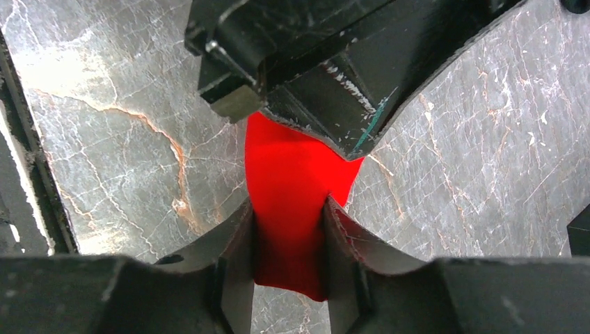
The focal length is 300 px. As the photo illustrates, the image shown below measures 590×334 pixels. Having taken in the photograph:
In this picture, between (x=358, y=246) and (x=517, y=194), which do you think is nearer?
(x=358, y=246)

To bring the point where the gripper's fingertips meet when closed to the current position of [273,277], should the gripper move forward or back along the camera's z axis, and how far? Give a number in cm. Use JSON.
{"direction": "back", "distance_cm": 2.5}

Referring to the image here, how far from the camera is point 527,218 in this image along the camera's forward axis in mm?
265

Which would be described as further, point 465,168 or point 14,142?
point 465,168

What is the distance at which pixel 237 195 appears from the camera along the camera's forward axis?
0.495ft

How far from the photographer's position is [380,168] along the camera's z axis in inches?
7.44

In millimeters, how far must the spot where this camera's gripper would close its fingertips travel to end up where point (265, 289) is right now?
52

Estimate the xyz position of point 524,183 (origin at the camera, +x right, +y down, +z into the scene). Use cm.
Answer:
(20.1, 1.3, 25.9)

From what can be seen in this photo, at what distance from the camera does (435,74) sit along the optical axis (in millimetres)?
89

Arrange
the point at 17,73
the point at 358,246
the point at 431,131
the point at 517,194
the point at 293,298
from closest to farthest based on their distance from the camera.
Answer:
the point at 358,246 < the point at 17,73 < the point at 293,298 < the point at 431,131 < the point at 517,194

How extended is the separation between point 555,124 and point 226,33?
0.337 metres

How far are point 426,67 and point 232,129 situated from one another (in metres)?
0.091

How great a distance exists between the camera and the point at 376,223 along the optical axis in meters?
0.190

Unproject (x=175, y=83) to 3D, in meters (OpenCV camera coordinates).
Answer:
(-0.053, -0.038, 0.135)

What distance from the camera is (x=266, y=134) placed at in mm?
124

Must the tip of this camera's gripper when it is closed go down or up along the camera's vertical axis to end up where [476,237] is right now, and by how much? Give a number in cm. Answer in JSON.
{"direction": "down", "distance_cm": 3.8}

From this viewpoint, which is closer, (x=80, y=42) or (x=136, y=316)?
(x=136, y=316)

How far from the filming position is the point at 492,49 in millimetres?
227

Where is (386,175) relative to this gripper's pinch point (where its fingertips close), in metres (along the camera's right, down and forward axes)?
(0.061, -0.012, 0.042)

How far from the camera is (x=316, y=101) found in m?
0.101

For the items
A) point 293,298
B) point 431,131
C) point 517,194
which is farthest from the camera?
point 517,194

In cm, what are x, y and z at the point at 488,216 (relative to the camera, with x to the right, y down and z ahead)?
(15.7, 3.9, 24.0)

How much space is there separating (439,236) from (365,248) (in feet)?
0.531

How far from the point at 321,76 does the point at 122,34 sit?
0.091 m

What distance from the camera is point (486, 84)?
0.742 ft

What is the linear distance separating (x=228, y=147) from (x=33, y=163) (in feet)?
0.251

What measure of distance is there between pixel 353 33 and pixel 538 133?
283mm
